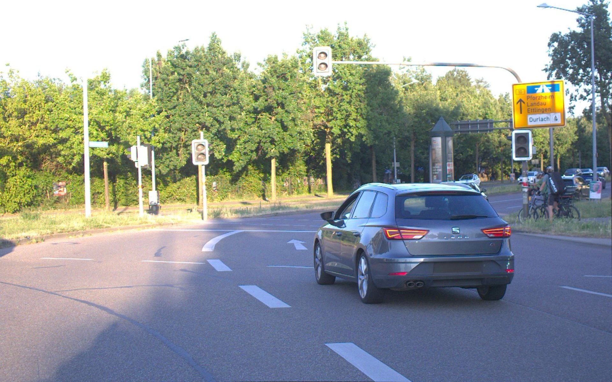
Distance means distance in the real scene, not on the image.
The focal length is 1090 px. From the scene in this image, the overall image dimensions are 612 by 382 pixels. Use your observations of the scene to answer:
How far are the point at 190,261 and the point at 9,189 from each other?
4306 centimetres

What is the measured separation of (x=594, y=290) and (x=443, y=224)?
3.66 metres

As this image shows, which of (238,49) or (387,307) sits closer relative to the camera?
(387,307)

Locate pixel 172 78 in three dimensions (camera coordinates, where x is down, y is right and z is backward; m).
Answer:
(-6.71, -8.12, -67.50)

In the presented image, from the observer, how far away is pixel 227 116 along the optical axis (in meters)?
69.1

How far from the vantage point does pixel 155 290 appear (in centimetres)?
1488

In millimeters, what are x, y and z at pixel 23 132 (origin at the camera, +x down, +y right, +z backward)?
(-3014, -15458, -60217)

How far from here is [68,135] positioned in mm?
61469

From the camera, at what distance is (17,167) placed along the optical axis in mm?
61375

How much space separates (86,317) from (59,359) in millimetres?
2521

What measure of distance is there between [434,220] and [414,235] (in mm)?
269

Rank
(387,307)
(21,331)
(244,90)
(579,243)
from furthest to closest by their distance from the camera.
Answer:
(244,90)
(579,243)
(387,307)
(21,331)

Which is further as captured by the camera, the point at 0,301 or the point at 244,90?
the point at 244,90

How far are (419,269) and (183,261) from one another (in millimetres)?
9326

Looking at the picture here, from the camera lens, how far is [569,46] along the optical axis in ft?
187

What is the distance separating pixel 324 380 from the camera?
8.01 m

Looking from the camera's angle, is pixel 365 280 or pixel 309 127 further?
pixel 309 127

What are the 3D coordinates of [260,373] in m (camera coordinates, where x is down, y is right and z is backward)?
(1.41, -0.33, -8.30)

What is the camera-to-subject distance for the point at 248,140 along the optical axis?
79.0 meters

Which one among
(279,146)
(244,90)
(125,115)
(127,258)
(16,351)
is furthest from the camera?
(279,146)

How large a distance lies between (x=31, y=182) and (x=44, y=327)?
2034 inches

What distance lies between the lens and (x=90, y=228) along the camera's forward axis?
33.1 metres

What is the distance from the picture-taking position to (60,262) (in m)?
20.6
